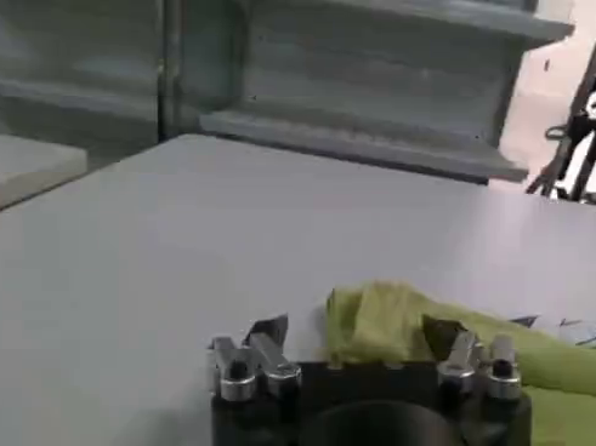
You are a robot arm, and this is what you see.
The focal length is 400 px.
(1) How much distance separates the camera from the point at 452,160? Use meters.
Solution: 1.048 m
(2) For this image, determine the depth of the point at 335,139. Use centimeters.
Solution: 108.9 cm
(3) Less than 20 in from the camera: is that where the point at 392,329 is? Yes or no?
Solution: yes
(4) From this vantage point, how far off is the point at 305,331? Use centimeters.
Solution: 23.9 cm
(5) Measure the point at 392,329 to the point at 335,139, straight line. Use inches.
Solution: 35.8 in
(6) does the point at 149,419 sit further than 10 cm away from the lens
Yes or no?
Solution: yes
